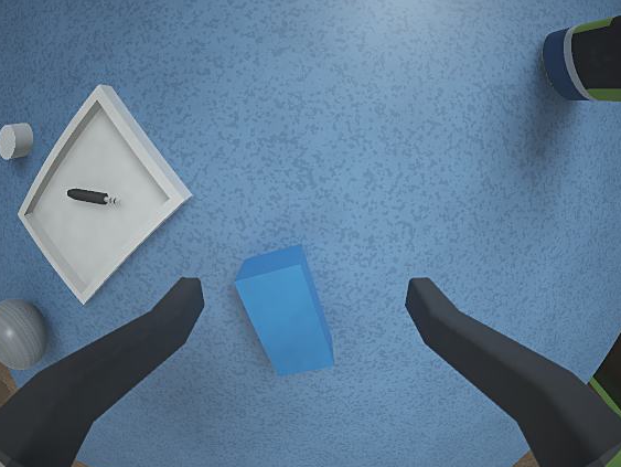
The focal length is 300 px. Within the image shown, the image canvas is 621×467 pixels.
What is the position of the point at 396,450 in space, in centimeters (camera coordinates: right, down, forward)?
(9.9, 24.5, 27.1)

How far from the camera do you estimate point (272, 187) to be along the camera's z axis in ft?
0.58

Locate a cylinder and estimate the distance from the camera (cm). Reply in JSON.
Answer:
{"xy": [14, 140], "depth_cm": 14.0}

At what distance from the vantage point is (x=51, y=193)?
172 millimetres

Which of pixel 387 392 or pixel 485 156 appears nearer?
pixel 485 156

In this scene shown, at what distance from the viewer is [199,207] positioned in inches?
7.14

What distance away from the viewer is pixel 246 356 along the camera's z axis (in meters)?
0.22

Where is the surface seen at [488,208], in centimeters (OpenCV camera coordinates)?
(12.1, -1.8, 18.2)

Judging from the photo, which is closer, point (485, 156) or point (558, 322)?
point (485, 156)

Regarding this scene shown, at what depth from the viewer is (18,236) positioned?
18.6 centimetres

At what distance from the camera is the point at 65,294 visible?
20.4cm

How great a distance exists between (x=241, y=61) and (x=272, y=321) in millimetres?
154

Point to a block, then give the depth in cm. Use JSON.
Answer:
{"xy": [286, 310], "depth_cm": 17.0}

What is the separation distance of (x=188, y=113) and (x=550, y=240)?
0.28 meters

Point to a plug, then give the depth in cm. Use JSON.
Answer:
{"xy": [92, 197], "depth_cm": 16.6}

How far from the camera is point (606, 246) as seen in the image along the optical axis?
0.19m

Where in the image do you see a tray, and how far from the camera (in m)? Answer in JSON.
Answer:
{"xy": [107, 171], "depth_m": 0.169}

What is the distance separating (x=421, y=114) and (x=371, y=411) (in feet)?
0.82

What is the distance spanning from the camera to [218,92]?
0.16 m

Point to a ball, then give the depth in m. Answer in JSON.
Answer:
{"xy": [18, 333], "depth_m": 0.163}

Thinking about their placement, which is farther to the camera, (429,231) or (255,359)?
(255,359)

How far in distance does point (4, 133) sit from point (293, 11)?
22.8 cm
